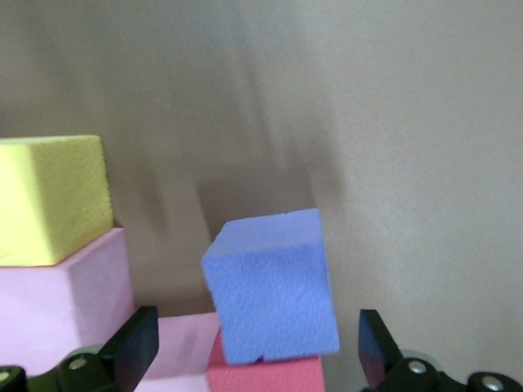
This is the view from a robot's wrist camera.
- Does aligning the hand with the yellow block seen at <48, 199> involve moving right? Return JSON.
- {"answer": false}
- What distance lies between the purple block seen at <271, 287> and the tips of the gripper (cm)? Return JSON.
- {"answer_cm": 3.2}
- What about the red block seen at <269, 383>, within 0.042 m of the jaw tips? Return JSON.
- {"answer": true}
